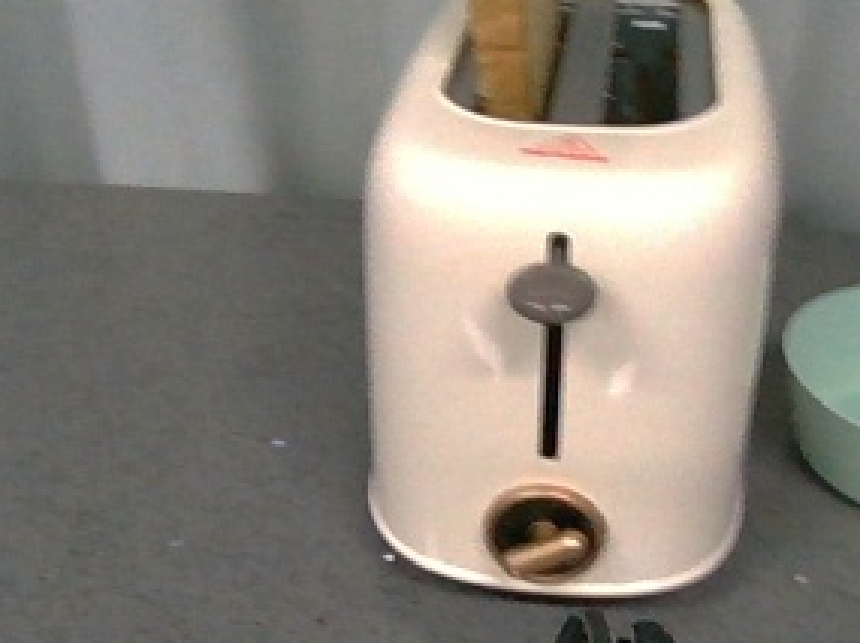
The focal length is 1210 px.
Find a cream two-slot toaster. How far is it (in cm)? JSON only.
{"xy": [568, 270], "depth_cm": 31.9}
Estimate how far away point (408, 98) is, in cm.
37.5
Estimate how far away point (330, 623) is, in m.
0.411
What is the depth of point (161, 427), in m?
0.505
